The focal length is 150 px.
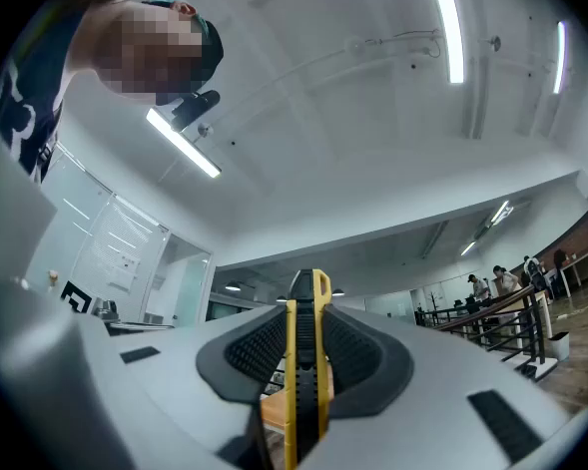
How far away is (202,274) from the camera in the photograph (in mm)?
2792

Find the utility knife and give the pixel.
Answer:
[307, 377]

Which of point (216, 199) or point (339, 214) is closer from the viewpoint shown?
point (339, 214)

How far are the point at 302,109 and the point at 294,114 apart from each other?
0.545 feet

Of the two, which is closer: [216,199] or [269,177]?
[269,177]

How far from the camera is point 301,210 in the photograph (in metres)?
2.603

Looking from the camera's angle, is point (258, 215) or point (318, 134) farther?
point (258, 215)

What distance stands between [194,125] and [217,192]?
1.602m

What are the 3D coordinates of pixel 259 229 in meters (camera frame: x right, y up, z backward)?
(-0.696, 0.118, -2.969)

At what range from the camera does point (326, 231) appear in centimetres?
212.8

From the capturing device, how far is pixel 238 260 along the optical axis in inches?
110.80

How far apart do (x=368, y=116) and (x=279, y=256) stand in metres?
2.798

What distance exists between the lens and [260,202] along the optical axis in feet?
11.217

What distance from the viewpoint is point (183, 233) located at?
2665mm

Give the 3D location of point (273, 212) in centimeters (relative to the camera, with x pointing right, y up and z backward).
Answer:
(-42.2, 46.0, -299.3)

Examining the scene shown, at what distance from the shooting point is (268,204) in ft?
10.523

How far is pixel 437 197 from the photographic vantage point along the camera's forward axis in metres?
1.469

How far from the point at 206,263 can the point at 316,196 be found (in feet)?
8.555
